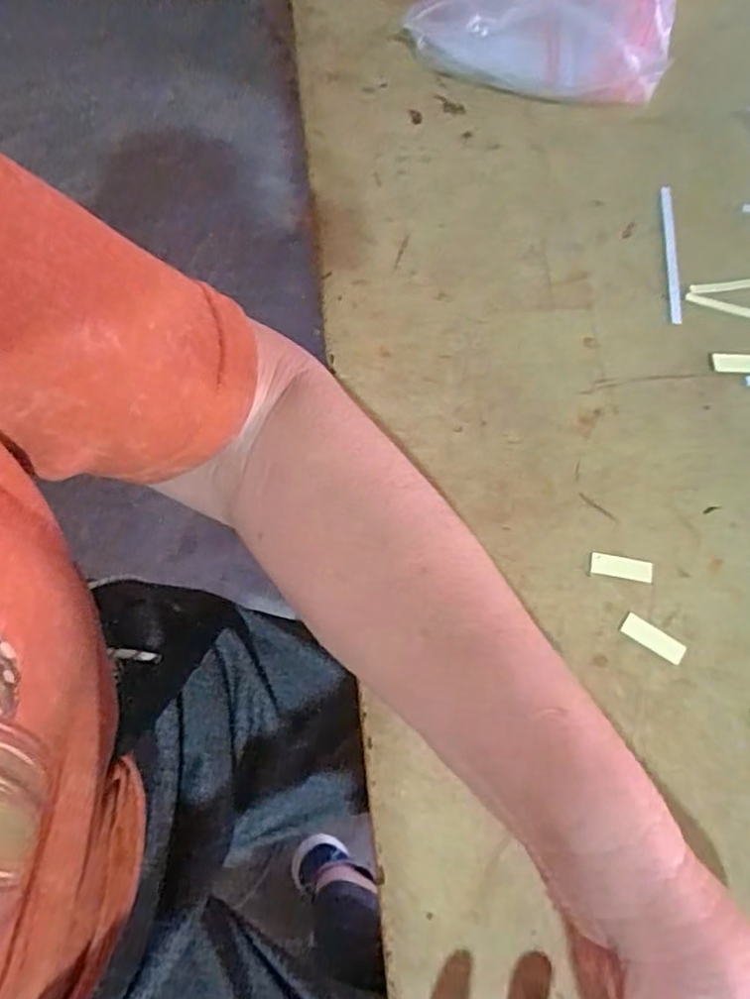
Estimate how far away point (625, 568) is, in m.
0.307
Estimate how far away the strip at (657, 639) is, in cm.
29.7
